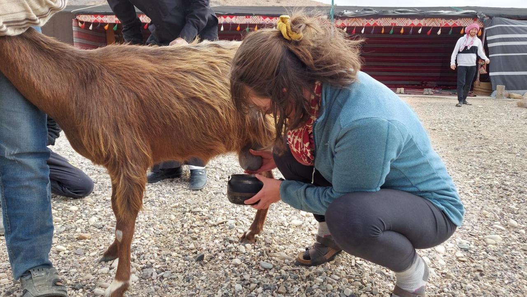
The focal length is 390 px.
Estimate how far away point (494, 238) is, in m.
2.754
